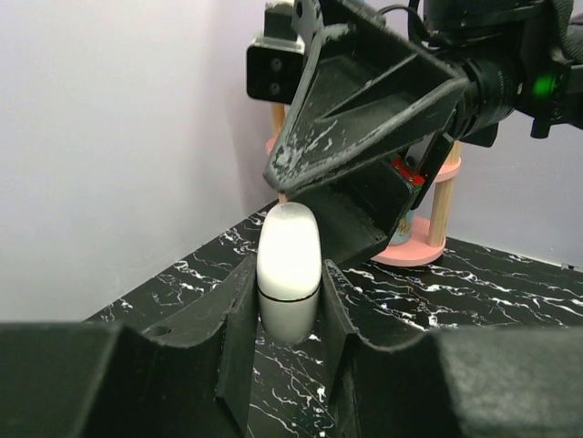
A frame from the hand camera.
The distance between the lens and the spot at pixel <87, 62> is 514mm.
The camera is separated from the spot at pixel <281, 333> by 123mm.
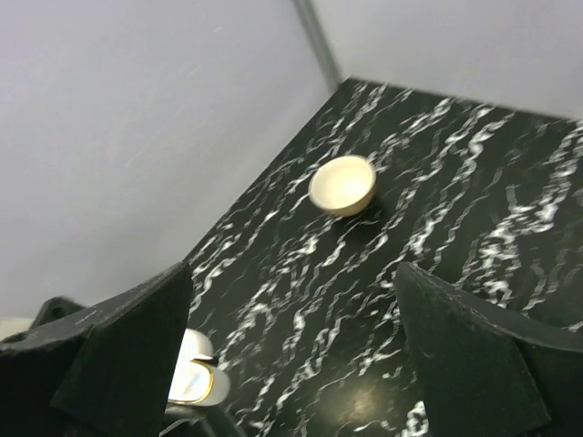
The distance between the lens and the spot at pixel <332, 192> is 651mm.
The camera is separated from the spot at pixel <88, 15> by 531mm.
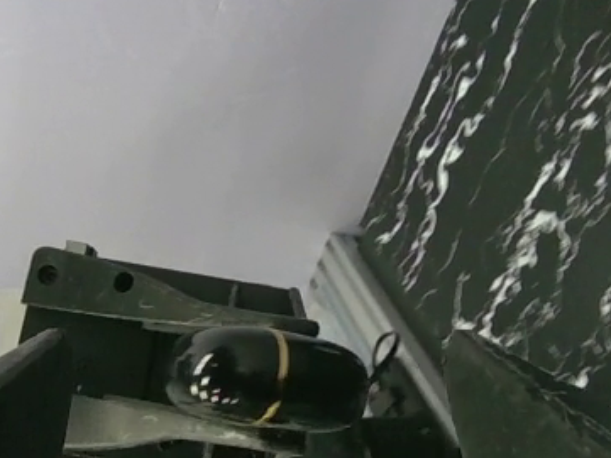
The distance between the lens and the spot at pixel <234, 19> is 656mm.
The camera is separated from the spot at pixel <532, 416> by 100mm.
